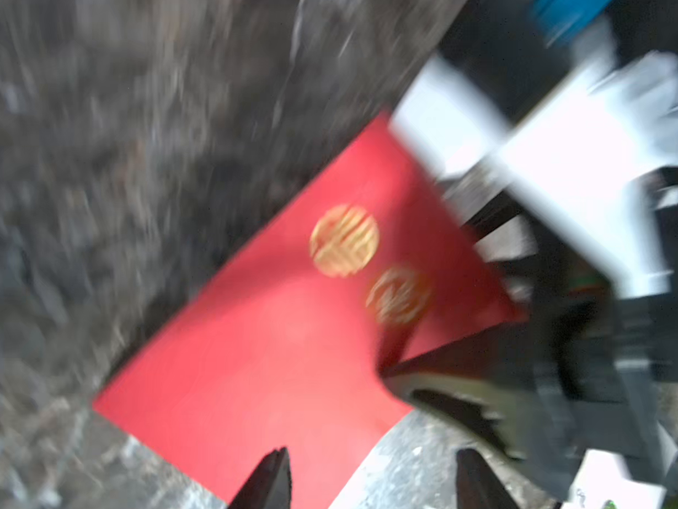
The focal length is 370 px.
[request] Compute the left/right, up/down and forward/back components of the move to the red envelope, in the hand frame.
[reply] left by 0.2 cm / up by 1.1 cm / forward by 7.4 cm
